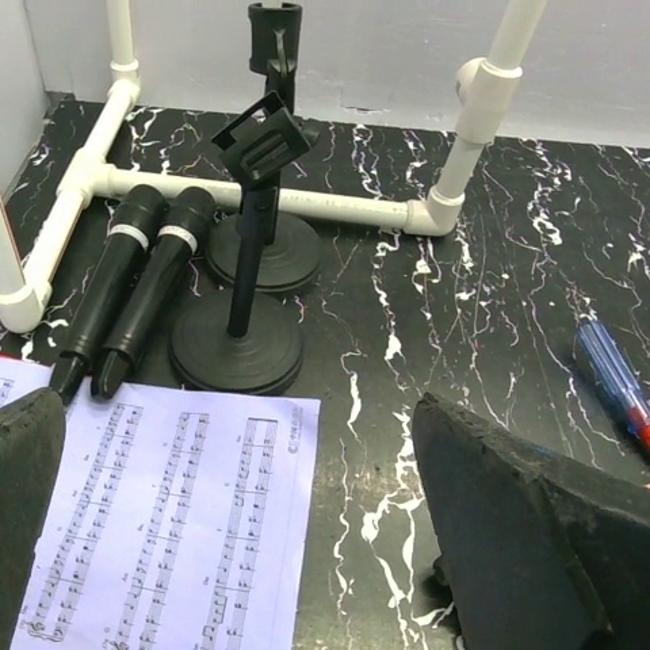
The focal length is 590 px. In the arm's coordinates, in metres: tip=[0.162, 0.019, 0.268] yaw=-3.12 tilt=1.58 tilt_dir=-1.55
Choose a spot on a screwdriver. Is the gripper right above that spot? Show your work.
Screwdriver: pixel (601, 362)
Spot straight below the gripper: (218, 639)
Gap right in the picture ~ 0.301 m
Gap up in the picture ~ 0.202 m
Picture right, in the arm's axes = (cos(yaw), sin(yaw)) = (cos(-3.12), sin(-3.12)) = (-1.000, -0.022)
Picture up, in the arm's axes = (-sin(yaw), cos(yaw)) = (0.022, -1.000)
Move = gap right * picture right + gap up * picture up = 0.301 * (-1.000, -0.022) + 0.202 * (0.022, -1.000) = (-0.297, -0.209) m
Goal = tip + move = (0.162, 0.019) + (-0.297, -0.209) = (-0.135, -0.190) m
Length of the move = sqrt((-0.297)**2 + (-0.209)**2) = 0.363 m
Lined up (within 0.02 m)? 0.363 >= 0.02, so no
